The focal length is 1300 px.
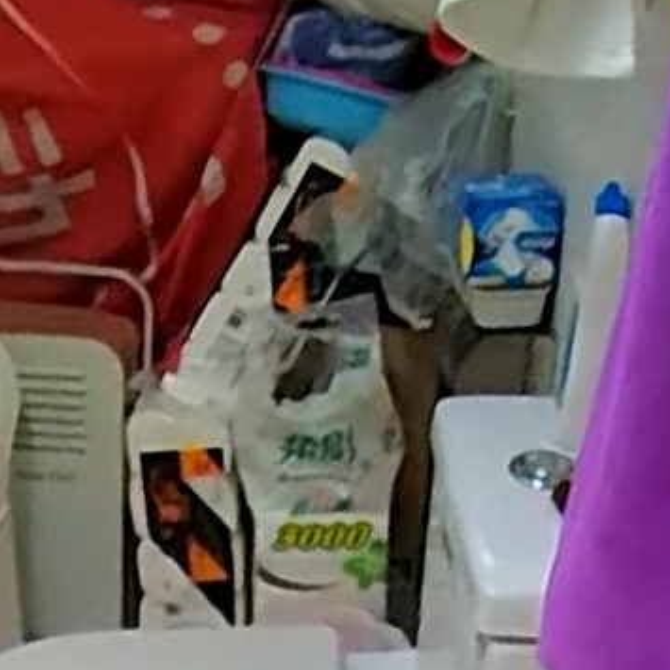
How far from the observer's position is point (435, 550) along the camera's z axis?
1.902 m

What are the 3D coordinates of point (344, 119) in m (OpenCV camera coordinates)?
(0.014, -0.339, 2.041)

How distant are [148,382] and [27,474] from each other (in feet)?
0.811

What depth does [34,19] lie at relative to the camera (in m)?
2.055

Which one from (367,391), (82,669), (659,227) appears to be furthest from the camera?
(367,391)

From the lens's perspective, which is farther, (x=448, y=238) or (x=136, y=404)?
(x=136, y=404)

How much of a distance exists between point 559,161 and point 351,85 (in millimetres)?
347

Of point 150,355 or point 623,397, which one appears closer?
point 623,397

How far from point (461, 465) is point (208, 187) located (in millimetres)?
879

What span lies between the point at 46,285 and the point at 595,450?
1.712 m

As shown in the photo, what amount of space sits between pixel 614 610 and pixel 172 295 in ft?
5.286

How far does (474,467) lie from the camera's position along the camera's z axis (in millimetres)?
1325

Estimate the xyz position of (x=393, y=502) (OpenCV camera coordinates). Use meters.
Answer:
(0.087, 0.244, 1.933)

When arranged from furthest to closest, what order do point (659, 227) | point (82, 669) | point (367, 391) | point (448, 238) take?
point (367, 391), point (448, 238), point (82, 669), point (659, 227)

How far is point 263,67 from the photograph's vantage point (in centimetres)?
211.1

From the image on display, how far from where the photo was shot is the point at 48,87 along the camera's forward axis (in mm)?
2045

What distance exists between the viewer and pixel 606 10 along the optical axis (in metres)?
0.736

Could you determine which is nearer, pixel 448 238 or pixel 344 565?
pixel 448 238

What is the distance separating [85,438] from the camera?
6.853ft

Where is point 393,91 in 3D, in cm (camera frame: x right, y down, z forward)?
(9.0, -37.6, 199.1)

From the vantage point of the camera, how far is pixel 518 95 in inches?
75.55

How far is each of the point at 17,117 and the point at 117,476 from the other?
1.939 ft

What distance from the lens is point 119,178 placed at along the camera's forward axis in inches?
83.53
